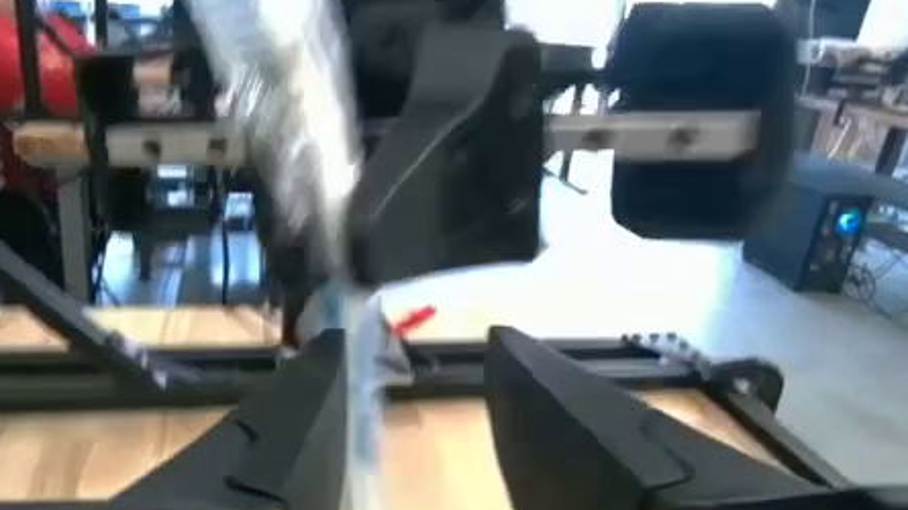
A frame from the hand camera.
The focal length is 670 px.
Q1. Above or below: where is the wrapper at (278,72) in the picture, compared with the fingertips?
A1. Above

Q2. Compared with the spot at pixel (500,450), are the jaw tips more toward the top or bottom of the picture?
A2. Top

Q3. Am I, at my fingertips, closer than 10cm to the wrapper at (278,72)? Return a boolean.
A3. True

